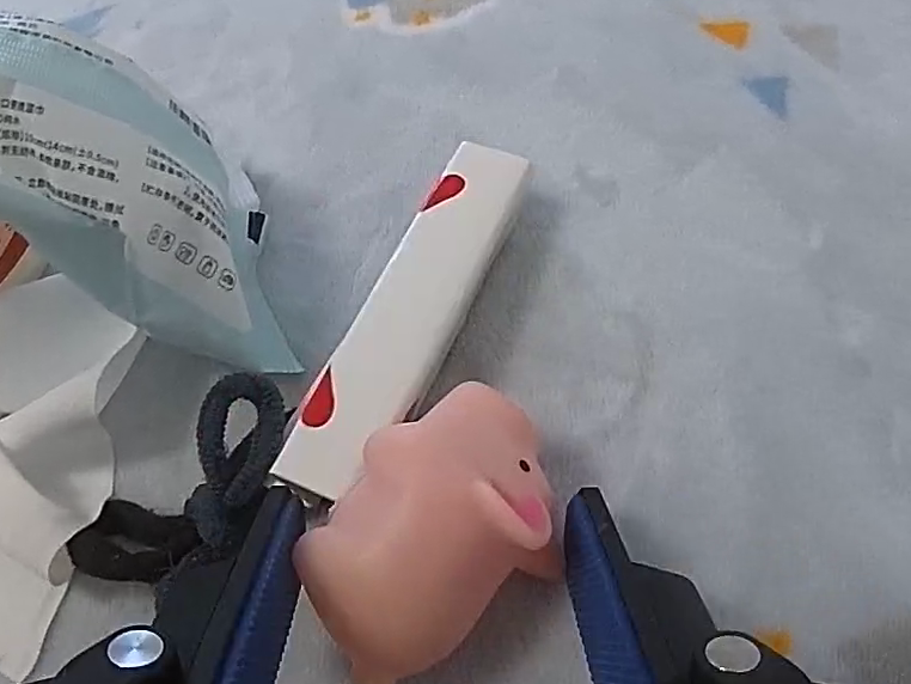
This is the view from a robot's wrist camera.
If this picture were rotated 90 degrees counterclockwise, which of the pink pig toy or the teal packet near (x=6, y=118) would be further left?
the teal packet
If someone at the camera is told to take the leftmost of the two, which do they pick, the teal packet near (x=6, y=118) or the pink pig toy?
the teal packet
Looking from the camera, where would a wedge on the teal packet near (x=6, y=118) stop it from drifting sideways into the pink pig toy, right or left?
right
